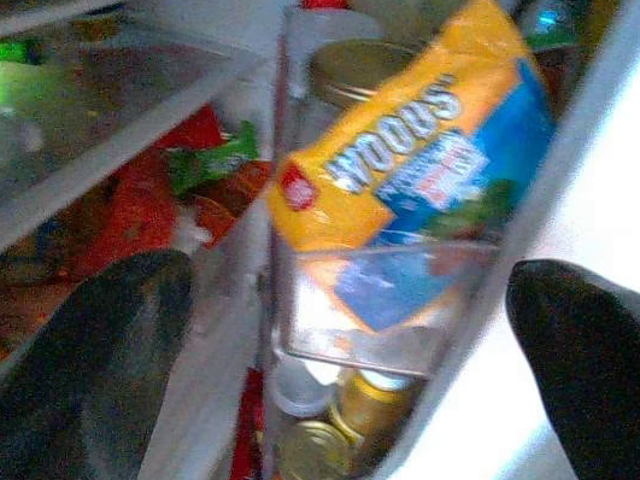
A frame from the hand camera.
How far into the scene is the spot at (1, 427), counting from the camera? About 5.5 cm
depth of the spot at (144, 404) About 7.6 cm
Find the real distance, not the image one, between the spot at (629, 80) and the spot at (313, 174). About 7.4 cm
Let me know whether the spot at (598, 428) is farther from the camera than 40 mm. Yes
